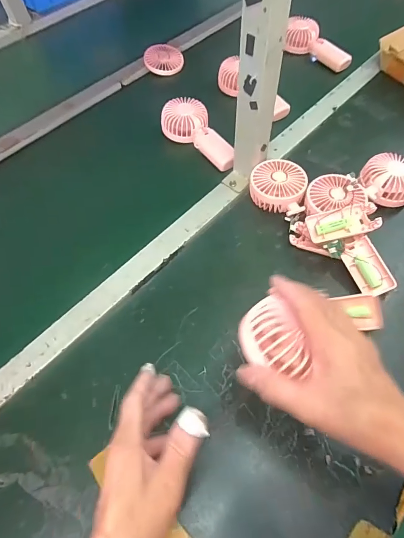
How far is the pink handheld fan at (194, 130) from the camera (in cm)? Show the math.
Edges: (162, 108), (234, 153)
Actual size ~ 15.2 cm
Apparent size = sqrt((234 - 162)**2 + (153 - 108)**2) = 85 px
Focal length ~ 340 px
Distance = focal length * actual size / apparent size = 340 * 15.2 / 85 = 60.8 cm
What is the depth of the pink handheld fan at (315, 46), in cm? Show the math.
Edges: (286, 30), (352, 58)
Actual size ~ 16.1 cm
Apparent size = sqrt((352 - 286)**2 + (58 - 30)**2) = 72 px
Distance = focal length * actual size / apparent size = 340 * 16.1 / 72 = 76.0 cm
